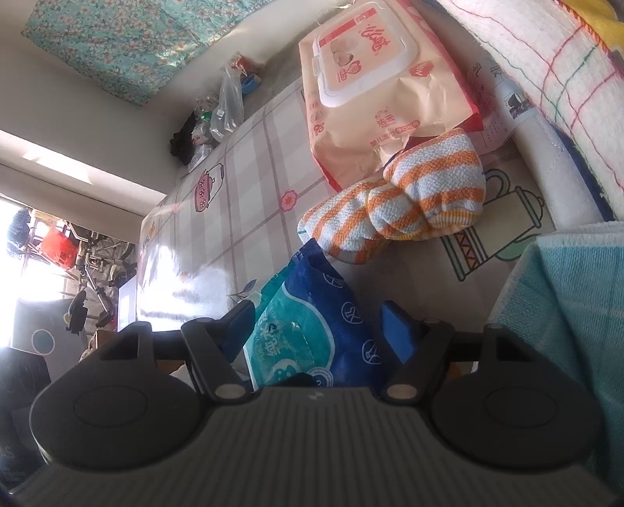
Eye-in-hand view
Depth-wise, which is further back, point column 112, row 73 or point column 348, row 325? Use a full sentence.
Between point column 112, row 73 and point column 348, row 325, the object deeper in the scene is point column 112, row 73.
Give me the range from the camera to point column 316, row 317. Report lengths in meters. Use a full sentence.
Point column 316, row 317 appears at a camera distance of 0.12 meters.
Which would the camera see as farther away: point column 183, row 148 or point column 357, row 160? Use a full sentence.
Ranking point column 183, row 148 and point column 357, row 160 by depth, the farther comes out as point column 183, row 148.
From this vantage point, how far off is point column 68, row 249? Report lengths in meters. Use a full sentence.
In camera coordinates, point column 68, row 249 has a depth of 1.83 meters.
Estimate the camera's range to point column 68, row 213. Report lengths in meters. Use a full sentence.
Judging by eye, point column 68, row 213 is 1.36 meters from the camera.
